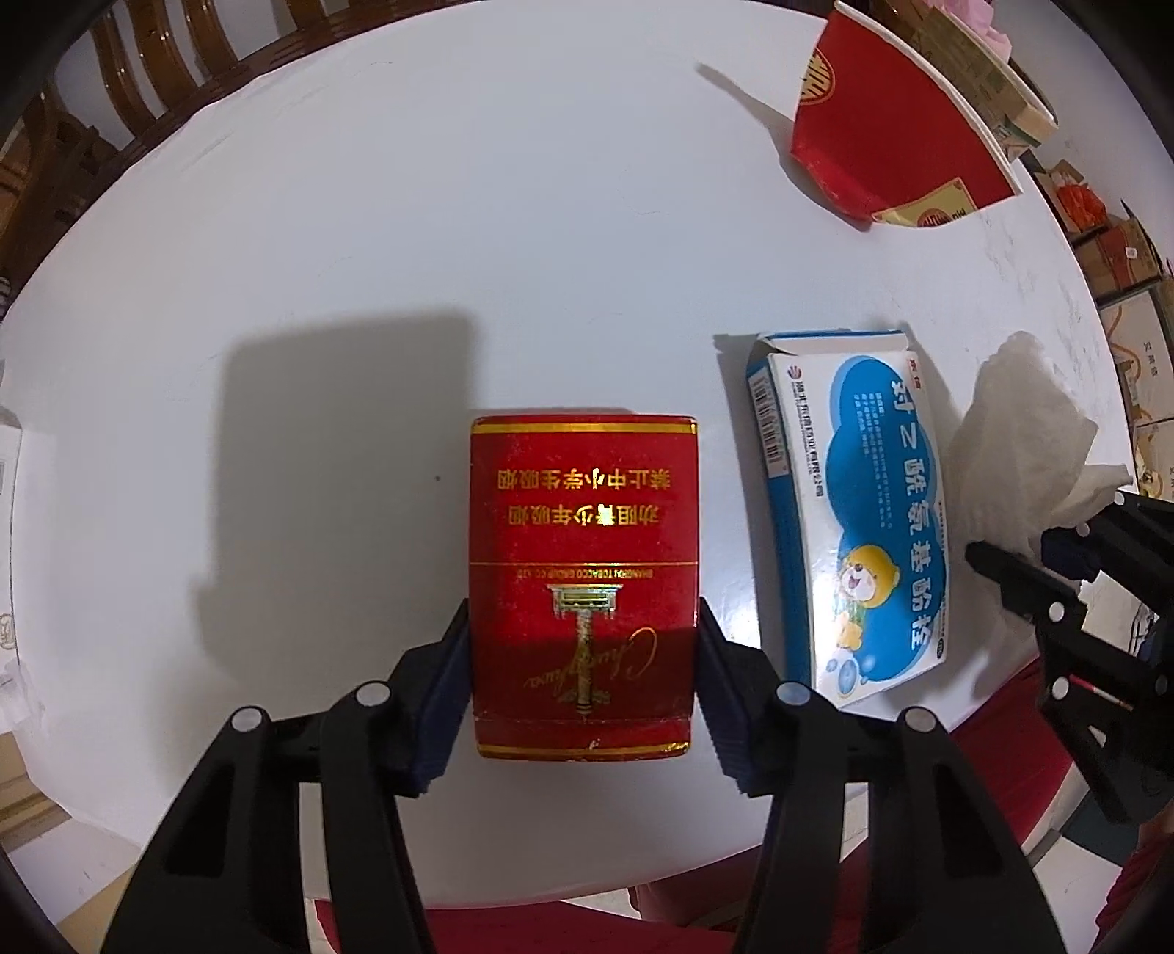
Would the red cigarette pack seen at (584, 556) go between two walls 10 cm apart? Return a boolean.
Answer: true
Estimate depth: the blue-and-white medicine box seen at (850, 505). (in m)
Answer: 0.117 m
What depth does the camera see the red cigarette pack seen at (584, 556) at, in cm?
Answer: 10.2 cm
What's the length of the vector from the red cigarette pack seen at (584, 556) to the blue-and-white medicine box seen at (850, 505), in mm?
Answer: 81 mm
